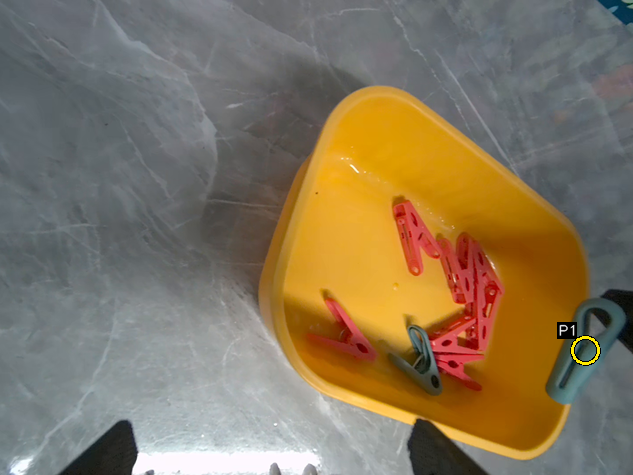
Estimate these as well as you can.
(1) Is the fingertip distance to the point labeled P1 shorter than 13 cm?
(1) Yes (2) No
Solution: 2
